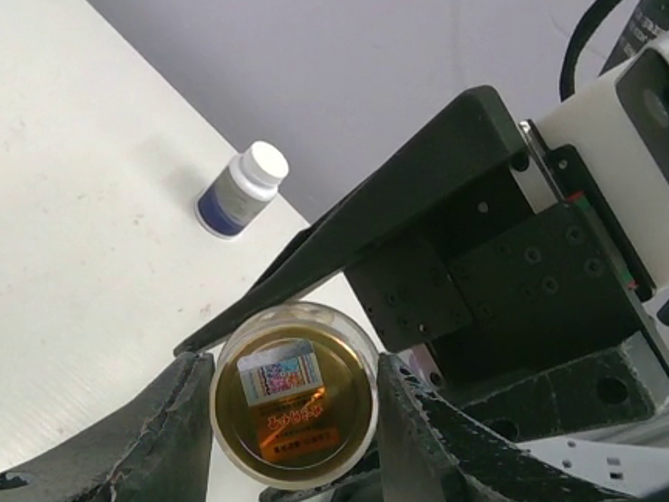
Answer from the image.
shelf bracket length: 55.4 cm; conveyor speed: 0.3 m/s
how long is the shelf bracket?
the shelf bracket is 55.4 cm long.
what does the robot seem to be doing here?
it seems to be gripping a round container with a gold top over a white table.
the depth at the point at (553,192)?
Roughly 0.177 metres
Verify: the point at (482,443) has smaller depth from the camera than the point at (87,358).
Yes
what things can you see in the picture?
there's a black gripper, a round clear container with a gold top and a sticker, a small white and blue bottle, and a white table.
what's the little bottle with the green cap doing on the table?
its cap is white, not green, and it's just standing there.
Give the depth of the blue label at (239,191) relative to the camera.
Roughly 0.521 metres
